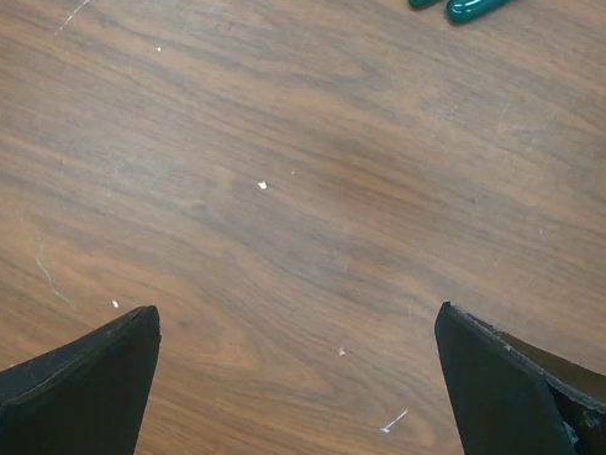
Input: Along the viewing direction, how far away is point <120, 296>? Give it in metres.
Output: Roughly 0.343 m
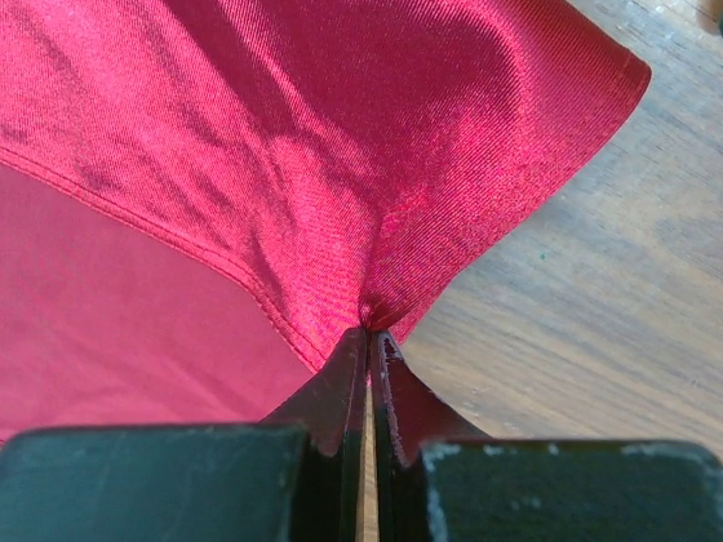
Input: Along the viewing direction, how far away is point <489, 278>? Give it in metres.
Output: Roughly 0.164 m
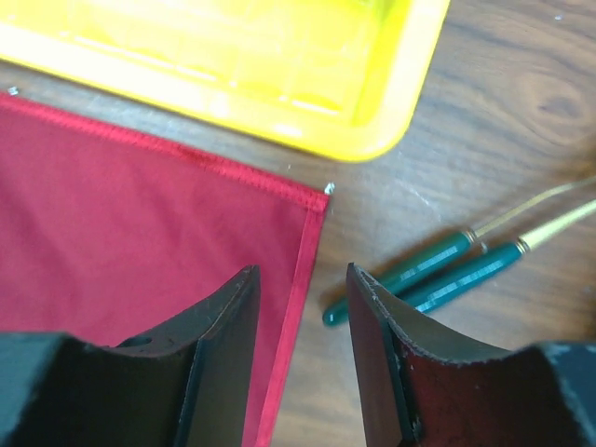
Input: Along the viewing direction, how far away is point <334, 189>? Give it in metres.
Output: Roughly 0.185 m
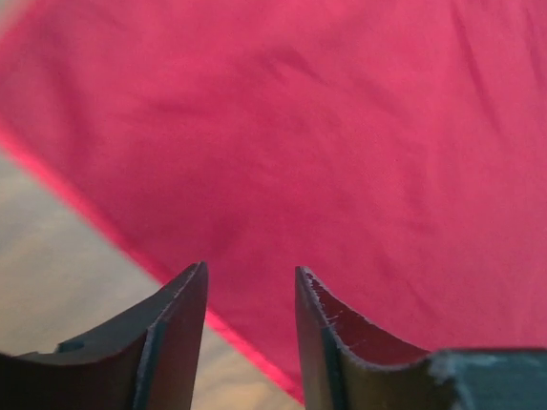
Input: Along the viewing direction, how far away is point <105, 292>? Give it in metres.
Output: Roughly 0.196 m
